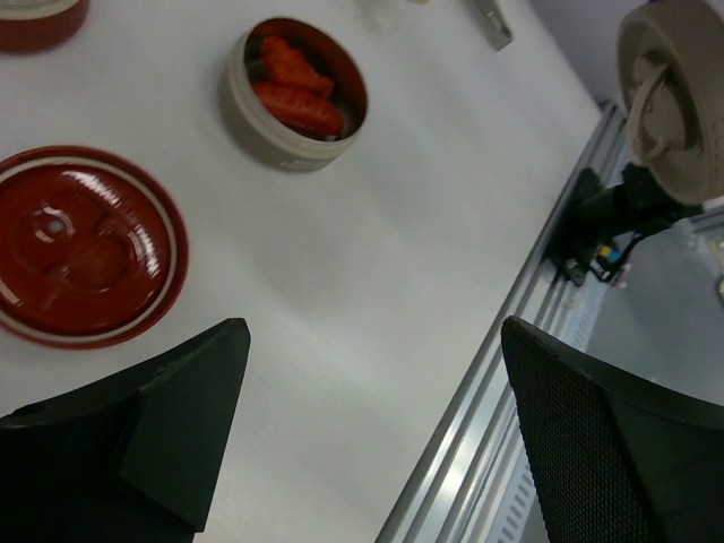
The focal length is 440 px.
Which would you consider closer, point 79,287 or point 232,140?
point 79,287

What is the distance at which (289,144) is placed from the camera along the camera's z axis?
328 millimetres

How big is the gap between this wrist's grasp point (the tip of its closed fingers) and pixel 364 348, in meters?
0.227

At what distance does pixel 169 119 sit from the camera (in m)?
0.326

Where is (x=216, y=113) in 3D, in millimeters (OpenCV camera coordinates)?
(-119, -125, 348)

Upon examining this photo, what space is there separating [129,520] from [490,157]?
1.723 ft

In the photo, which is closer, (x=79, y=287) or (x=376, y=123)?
(x=79, y=287)

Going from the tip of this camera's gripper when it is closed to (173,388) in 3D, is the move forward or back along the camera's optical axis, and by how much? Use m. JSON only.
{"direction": "back", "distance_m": 0.053}

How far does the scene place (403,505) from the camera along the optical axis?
0.357 metres

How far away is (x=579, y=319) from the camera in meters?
0.557

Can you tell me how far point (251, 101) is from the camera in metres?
0.313

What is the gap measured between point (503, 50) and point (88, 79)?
1.719 ft

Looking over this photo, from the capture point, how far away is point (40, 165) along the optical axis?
0.798 feet

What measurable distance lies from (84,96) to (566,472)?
0.349m

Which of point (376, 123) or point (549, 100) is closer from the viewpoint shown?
point (376, 123)

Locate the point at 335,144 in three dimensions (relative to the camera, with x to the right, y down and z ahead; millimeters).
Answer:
(-25, -98, 339)

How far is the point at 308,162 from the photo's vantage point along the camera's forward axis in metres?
0.352

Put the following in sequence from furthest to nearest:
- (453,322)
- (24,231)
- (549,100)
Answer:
(549,100) → (453,322) → (24,231)

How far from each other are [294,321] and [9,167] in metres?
0.197

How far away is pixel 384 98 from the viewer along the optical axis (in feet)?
1.497

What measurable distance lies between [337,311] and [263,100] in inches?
6.93

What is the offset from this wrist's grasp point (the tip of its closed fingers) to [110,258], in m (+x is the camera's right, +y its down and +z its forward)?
(-0.157, -0.028, 0.117)

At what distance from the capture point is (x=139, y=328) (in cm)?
26.7

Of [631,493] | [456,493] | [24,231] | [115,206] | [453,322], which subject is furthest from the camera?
[453,322]

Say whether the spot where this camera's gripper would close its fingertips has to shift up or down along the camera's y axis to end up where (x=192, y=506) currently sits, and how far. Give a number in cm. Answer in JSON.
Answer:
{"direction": "down", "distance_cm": 3.8}

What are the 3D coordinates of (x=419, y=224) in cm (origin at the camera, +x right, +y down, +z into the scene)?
(5.1, -4.7, 44.0)

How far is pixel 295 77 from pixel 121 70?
12.8 centimetres
